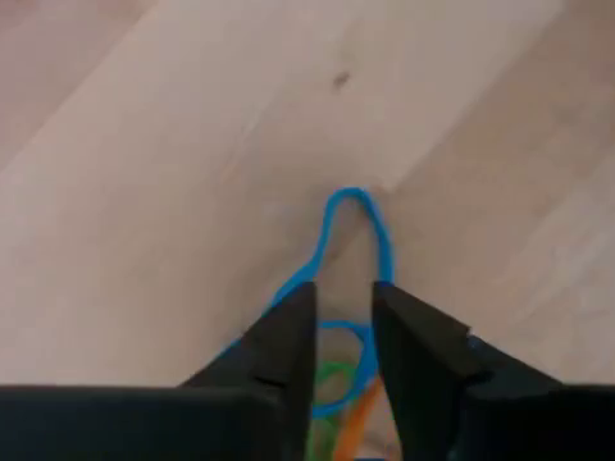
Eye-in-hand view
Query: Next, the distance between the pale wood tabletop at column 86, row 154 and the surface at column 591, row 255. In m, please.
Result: roughly 0.17 meters
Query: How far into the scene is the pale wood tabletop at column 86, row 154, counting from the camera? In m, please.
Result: roughly 0.13 meters
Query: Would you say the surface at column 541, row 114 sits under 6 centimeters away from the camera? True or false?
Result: false
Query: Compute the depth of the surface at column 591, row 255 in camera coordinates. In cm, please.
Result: roughly 15 centimeters
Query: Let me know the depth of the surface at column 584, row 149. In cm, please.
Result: roughly 14 centimeters
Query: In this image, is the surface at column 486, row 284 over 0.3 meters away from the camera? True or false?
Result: false
